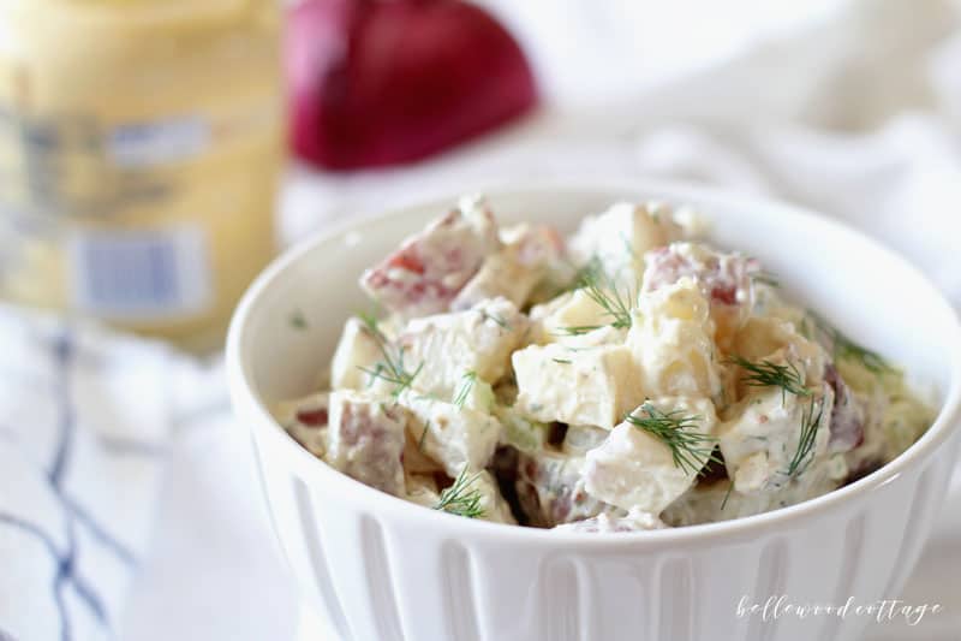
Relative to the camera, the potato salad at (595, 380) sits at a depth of 37.5 centimeters.
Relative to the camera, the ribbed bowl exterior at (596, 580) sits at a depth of 35.7 centimeters.
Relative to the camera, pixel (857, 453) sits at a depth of 39.7 centimeters.
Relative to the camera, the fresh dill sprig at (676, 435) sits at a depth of 36.9 centimeters.
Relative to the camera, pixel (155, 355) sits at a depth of 55.7 centimeters.
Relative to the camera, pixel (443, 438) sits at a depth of 38.3 centimeters.
